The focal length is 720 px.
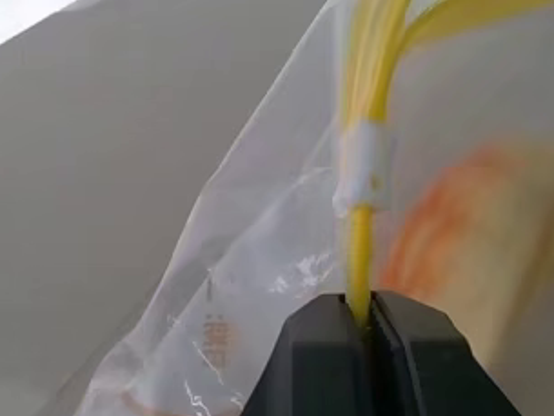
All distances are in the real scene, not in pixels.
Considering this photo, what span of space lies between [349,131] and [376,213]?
1.3 cm

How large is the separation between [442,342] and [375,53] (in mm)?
45

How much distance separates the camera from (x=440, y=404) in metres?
0.068

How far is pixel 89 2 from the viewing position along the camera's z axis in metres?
0.802

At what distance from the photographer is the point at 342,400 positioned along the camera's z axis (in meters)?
0.069

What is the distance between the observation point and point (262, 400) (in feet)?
0.236

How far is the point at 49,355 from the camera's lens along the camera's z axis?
30.3 centimetres

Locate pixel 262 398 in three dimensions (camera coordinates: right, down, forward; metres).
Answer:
(-0.001, 0.020, 0.072)

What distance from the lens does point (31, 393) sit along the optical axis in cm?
28.5

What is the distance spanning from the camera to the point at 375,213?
94mm

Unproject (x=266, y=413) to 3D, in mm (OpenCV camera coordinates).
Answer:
(-1, 21, 70)

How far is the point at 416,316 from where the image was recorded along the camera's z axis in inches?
3.32

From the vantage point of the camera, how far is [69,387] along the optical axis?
0.928 feet

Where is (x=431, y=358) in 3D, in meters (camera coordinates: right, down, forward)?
(0.016, 0.016, 0.074)
